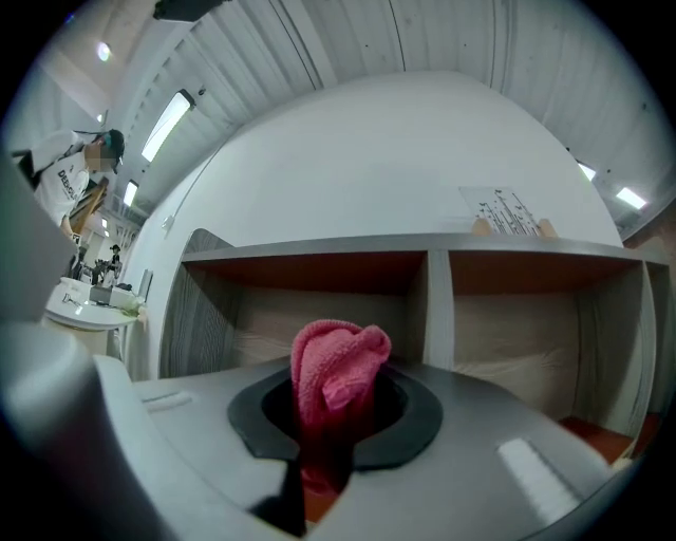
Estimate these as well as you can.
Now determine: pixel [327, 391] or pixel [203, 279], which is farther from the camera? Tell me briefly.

I'd go with pixel [203, 279].

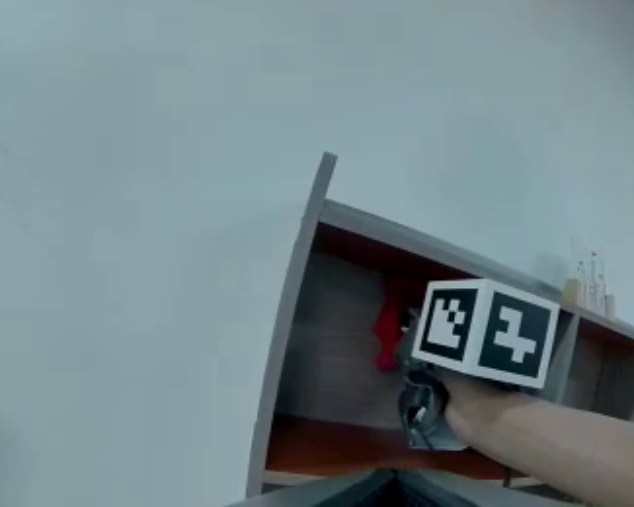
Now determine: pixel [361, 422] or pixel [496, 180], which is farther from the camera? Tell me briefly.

I'd go with pixel [496, 180].

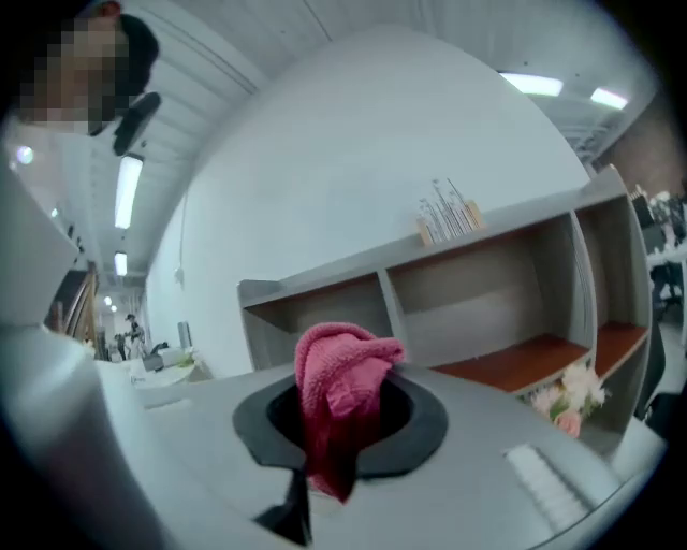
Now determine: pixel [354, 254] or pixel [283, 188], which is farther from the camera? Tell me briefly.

I'd go with pixel [283, 188].

